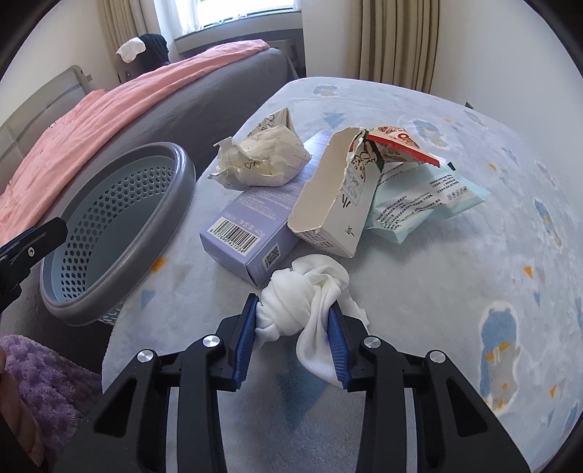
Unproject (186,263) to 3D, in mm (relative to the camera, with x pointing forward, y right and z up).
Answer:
(157, -81, -15)

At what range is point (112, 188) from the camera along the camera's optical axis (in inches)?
10.87

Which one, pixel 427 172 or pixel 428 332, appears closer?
pixel 428 332

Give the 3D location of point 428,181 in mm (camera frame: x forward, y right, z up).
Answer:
(132, 96, 44)

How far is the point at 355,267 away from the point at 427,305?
5.8 cm

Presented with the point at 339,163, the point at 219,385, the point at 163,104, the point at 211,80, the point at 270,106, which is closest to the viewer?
the point at 219,385

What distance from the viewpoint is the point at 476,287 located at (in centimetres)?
12.6

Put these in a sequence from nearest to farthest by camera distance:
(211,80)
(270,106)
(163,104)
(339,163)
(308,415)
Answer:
1. (308,415)
2. (339,163)
3. (270,106)
4. (163,104)
5. (211,80)

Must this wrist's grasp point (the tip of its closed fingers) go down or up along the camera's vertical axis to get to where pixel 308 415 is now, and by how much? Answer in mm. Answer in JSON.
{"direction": "down", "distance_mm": 58}

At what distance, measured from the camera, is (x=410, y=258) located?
14.7 centimetres

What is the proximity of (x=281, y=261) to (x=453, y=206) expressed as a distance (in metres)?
0.13

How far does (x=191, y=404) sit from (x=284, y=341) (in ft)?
0.27

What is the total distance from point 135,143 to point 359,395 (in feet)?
1.61

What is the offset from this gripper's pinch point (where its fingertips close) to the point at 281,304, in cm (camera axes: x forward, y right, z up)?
(-2.4, -0.6, 0.7)

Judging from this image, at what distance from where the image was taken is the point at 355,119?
0.887 ft

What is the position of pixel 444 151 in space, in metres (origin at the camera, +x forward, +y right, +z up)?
(0.224, 0.199, 0.121)

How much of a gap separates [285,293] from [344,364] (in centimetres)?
4.7

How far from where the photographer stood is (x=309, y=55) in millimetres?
1390

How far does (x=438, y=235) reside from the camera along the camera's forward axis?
15.5cm

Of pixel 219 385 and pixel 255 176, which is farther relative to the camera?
pixel 255 176

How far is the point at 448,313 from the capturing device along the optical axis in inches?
4.71

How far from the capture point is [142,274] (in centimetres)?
15.0

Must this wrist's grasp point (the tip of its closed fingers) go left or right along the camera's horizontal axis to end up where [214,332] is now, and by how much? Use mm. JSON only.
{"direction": "left", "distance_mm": 50}

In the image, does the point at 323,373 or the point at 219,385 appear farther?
the point at 323,373

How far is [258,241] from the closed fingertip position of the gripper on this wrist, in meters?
0.04

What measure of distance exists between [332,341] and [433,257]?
0.353ft

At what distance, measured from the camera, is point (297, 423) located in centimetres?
9.4
